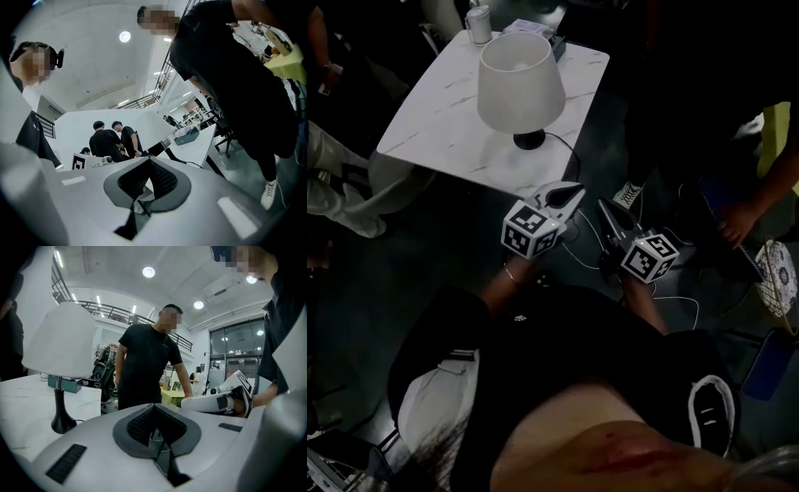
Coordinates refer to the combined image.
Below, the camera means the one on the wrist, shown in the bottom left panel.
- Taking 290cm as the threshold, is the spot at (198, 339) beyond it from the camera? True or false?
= True
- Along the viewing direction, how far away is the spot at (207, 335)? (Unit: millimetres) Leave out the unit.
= 3698
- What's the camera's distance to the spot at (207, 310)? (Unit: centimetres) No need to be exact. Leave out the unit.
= 295
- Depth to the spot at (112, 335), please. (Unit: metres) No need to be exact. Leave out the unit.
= 2.93
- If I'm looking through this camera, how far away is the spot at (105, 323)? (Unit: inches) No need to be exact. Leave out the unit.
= 92
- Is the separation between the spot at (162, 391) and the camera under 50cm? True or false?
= False
